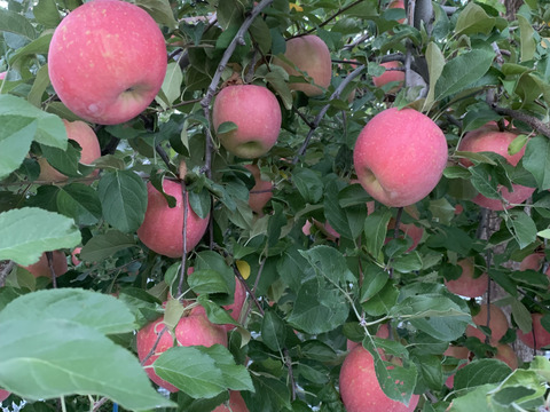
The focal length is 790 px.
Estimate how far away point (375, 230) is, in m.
0.750
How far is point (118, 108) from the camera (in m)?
0.696
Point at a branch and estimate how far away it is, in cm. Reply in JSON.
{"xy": [325, 109], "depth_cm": 94.6}
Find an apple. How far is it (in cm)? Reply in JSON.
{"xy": [400, 157], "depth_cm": 73.8}
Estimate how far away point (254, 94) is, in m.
0.852
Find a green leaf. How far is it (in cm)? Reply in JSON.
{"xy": [123, 199], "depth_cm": 71.2}
